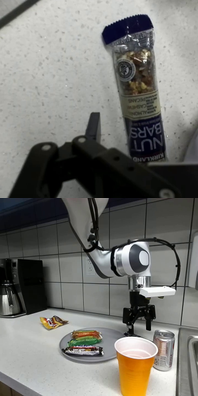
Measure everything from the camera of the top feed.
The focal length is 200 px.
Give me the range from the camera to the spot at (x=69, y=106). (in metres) 0.200 meters
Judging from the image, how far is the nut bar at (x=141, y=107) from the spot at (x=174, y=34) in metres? 0.075 meters
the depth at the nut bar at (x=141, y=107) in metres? 0.177 meters
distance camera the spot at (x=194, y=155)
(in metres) 0.196 meters
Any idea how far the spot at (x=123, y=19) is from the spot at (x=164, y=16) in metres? 0.039 meters
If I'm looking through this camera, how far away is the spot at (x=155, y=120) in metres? 0.181 meters
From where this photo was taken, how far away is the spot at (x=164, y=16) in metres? 0.177 meters
